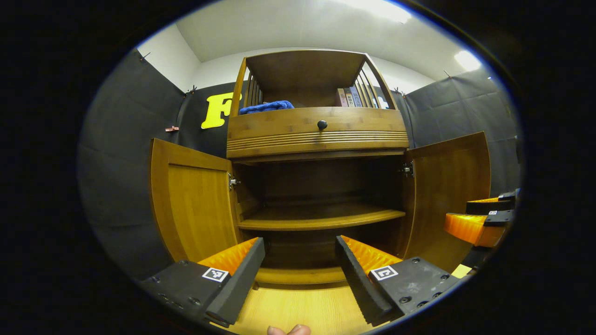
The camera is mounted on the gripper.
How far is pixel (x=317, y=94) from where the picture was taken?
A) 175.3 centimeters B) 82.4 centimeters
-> B) 82.4 centimeters
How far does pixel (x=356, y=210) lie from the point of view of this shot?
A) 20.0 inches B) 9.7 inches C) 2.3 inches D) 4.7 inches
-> A) 20.0 inches
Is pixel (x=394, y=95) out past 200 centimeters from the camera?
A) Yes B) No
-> B) No
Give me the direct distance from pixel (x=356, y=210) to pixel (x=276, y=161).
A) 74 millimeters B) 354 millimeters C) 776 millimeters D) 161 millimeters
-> B) 354 millimeters
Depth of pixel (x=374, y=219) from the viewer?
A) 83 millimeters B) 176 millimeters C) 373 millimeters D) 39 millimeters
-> C) 373 millimeters
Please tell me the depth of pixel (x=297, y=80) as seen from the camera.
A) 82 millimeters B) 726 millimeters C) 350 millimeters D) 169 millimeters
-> B) 726 millimeters
